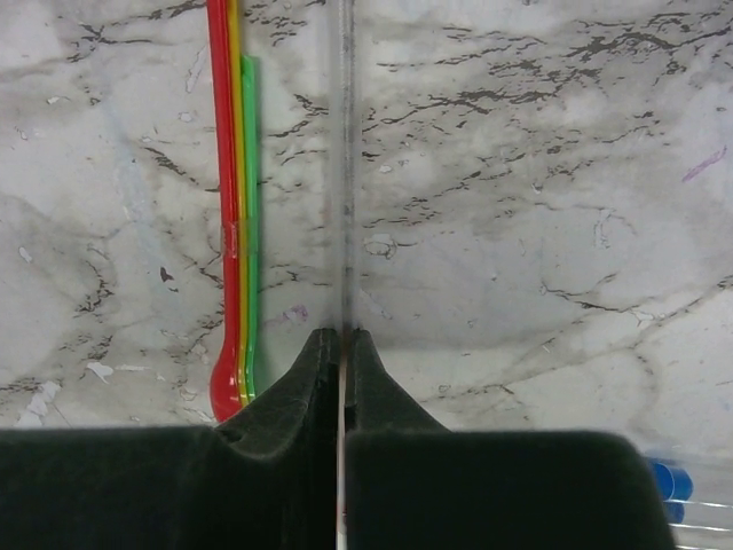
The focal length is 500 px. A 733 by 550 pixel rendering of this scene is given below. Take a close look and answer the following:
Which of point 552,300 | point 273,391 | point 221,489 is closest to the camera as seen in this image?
point 221,489

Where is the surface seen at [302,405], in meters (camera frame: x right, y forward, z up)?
(-0.011, 0.089, -0.023)

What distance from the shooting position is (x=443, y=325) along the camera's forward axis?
14.9 cm

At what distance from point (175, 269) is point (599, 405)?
0.142 m

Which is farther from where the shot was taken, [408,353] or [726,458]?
[726,458]

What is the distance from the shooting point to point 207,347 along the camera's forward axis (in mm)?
154

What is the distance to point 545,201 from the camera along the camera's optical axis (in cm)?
12.8

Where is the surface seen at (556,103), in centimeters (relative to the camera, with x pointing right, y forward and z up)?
(4.4, 11.5, 4.0)

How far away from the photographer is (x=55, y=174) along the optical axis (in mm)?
126

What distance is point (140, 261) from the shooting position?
0.454 ft

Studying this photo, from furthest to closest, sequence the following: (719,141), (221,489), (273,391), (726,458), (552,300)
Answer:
(726,458), (552,300), (719,141), (273,391), (221,489)

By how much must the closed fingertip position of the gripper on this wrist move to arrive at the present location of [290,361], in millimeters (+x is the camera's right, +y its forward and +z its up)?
(-18, 8, -8)

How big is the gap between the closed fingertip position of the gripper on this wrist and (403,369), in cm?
2.3

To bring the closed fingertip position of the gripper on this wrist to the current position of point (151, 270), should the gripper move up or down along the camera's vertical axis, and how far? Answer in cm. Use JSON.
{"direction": "up", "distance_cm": 2.1}

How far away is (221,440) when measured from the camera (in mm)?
39

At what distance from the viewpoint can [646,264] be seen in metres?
0.137

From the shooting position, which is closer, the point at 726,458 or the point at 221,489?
the point at 221,489

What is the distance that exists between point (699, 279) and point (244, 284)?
5.02 inches

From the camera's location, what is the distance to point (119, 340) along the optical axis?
0.503ft

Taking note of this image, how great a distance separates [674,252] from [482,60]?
2.98 inches

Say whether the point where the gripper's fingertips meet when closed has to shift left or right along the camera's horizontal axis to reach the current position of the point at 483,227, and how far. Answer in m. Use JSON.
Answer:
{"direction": "right", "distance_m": 0.037}

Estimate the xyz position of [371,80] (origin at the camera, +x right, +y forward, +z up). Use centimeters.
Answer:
(0.1, 11.3, 4.4)

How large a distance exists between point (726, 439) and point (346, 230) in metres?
0.155

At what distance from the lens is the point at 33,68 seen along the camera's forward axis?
0.112 meters

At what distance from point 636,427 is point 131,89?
185 millimetres

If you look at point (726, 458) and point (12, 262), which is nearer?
point (12, 262)
